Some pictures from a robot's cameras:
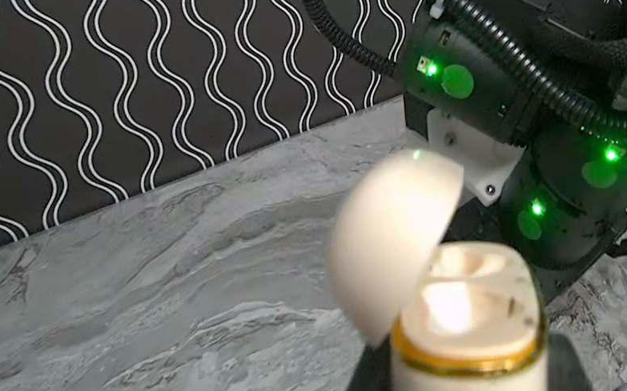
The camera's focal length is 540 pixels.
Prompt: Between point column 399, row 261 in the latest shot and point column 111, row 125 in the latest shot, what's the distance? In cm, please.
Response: ~57.3 cm

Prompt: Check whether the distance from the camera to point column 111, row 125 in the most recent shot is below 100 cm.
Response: yes

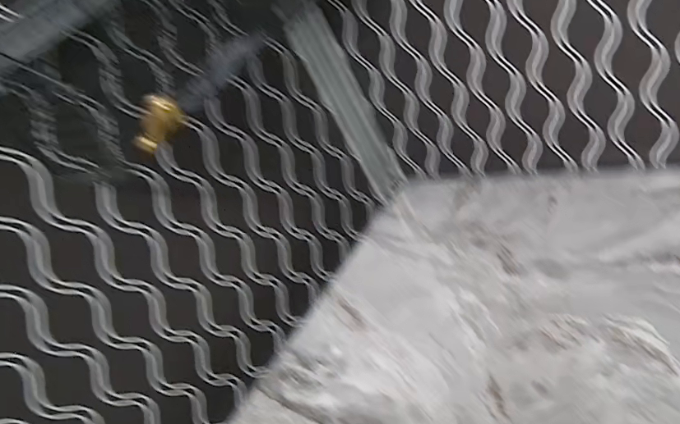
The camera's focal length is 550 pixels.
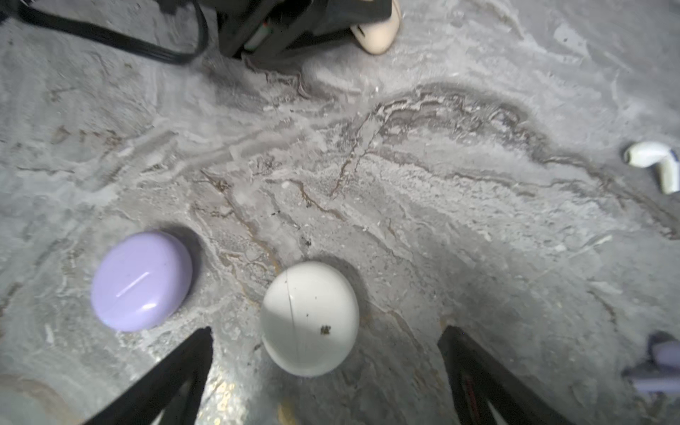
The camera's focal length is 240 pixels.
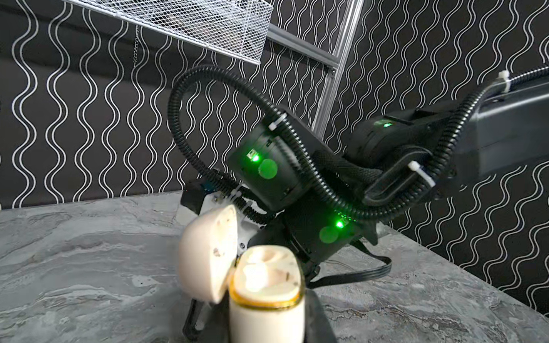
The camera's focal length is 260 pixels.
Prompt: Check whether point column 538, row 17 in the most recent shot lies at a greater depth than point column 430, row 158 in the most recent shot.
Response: yes

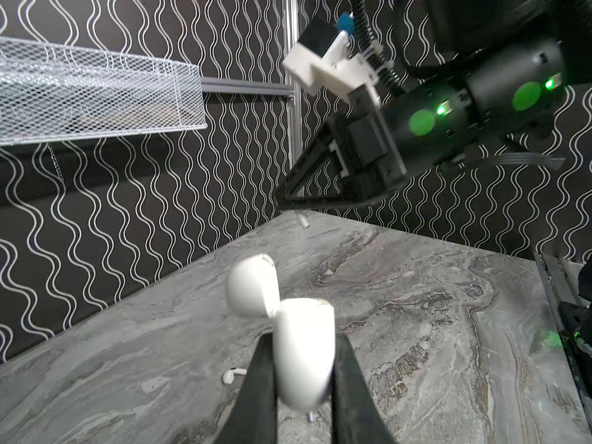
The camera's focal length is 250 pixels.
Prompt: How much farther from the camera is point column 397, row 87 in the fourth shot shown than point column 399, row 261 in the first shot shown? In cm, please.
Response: 70.4 cm

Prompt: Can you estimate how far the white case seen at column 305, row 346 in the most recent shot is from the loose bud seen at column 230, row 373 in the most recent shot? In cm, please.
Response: ~34.7 cm

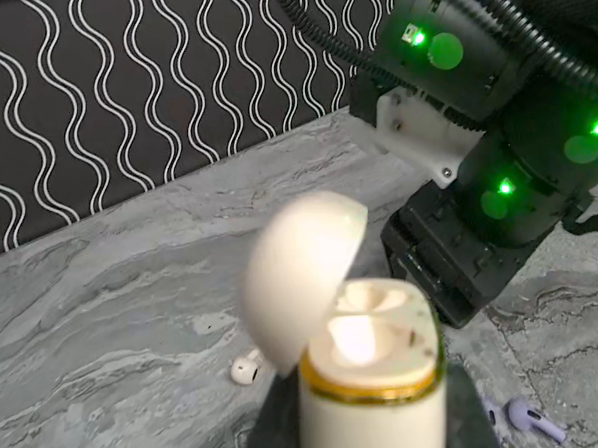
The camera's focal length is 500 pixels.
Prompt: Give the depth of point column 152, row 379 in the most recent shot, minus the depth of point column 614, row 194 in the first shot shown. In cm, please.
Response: 19.3 cm

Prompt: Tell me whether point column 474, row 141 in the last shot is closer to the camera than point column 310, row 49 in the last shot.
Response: yes

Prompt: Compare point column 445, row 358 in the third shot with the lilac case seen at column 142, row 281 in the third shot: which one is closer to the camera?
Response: point column 445, row 358 in the third shot

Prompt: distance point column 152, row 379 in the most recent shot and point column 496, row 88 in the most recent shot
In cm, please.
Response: ~31.5 cm

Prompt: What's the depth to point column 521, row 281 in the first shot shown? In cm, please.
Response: ~7.4 cm

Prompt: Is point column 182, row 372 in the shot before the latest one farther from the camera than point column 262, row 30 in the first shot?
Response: no

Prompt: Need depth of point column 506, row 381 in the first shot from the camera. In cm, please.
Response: ~6.9 cm

